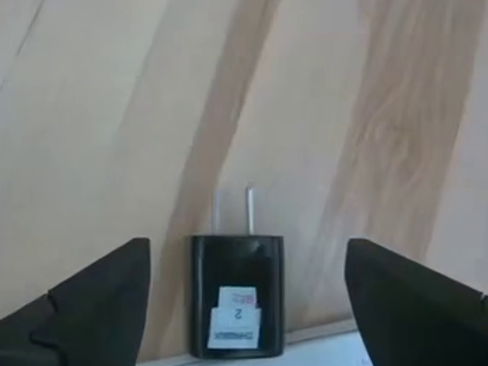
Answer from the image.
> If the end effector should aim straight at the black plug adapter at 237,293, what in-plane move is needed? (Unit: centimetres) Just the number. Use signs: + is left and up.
[0.1, -2.8]
